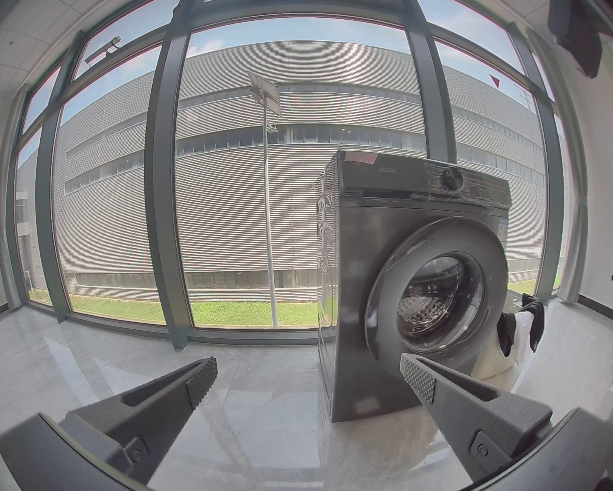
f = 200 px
Operator: What is the depth value of the spot at (218,288)?
Robot: 1081mm
Operator: whats closer to the camera the spot at (176,326) or the spot at (157,320)
Robot: the spot at (176,326)
Operator: Not the pixel distance, the real one: how far is the spot at (157,320) from the spot at (452,157)?
Robot: 2049mm
Operator: Not the pixel distance, the real one: how far is the spot at (238,130) from the spot at (176,326)?
Robot: 1141mm
Operator: Determine the distance from the spot at (354,255) to the spot at (218,288).
Robot: 924mm
Operator: Tell me which of the spot at (238,130) and the spot at (354,255) is more distant from the lens.
Robot: the spot at (238,130)
Operator: What is the distance between the camera and the spot at (452,157)?
Robot: 839mm
Operator: what is distance of the spot at (221,254) to the camera
Robot: 1053mm
